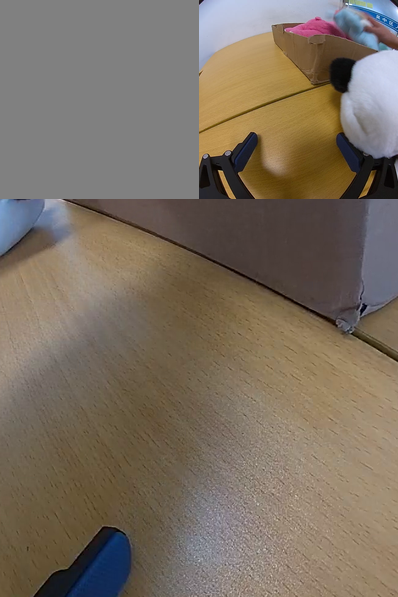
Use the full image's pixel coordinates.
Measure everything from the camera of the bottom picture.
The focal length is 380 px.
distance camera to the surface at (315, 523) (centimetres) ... 11
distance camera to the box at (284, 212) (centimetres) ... 15
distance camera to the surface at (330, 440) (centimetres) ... 13
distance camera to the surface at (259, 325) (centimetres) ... 18
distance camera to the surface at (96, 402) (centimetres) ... 17
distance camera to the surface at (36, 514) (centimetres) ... 13
